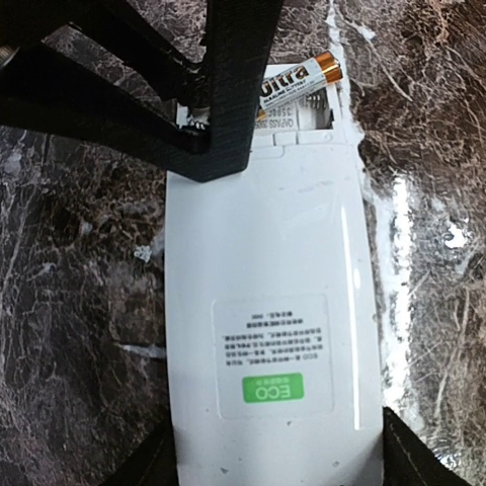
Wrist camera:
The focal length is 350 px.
[request] Tool tip moves 2.6 cm along its heading. Still short of the battery afterwards?
A) No
B) Yes
[reply] B) Yes
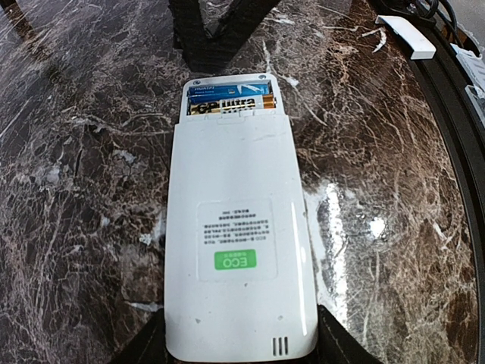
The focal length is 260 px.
[request] Tool tip moves 10 cm along its heading. Still short of the blue battery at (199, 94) afterwards?
A) Yes
B) No
[reply] B) No
